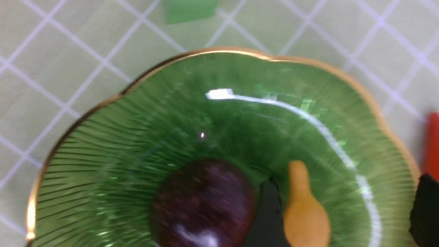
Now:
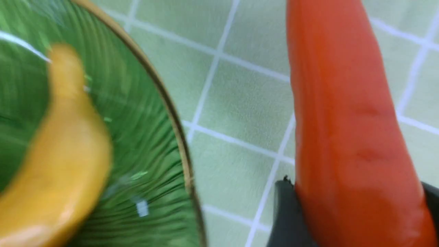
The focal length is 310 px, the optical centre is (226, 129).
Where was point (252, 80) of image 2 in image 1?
hidden
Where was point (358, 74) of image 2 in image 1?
out of view
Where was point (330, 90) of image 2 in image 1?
out of view
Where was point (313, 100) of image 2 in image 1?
out of view
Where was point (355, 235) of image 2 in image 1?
out of view
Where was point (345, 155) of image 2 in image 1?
out of view
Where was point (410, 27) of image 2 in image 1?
out of view
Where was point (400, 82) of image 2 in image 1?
out of view
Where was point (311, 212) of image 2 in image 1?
out of view
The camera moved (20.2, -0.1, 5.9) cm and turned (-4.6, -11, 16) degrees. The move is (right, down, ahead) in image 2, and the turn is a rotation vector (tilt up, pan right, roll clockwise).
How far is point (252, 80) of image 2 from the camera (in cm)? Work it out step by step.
Match in image 1: hidden, so can't triangulate
Depth ≈ 16.4 cm
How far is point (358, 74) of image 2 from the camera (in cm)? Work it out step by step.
Match in image 1: out of view, so can't triangulate
Depth ≈ 9.0 cm
